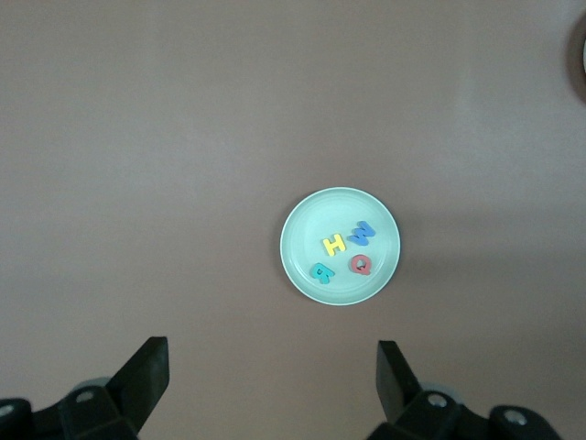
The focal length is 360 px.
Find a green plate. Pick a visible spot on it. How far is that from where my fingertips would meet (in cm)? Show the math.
Where the fingertips would meet: at (273, 358), depth: about 16.4 cm
Green plate: at (332, 211), depth: about 60.6 cm
Forward = object depth - fingertip depth = 60.6 - 16.4 = 44.2 cm
Right of the fingertips: about 7.3 cm
Down from the fingertips: about -8.4 cm
Straight-line distance = sqrt(forward^2 + right^2 + down^2) = sqrt(44.2^2 + 7.3^2 + (-8.4)^2) = 45.6 cm
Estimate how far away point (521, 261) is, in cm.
61.8
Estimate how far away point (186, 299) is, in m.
0.629
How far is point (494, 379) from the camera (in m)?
0.641
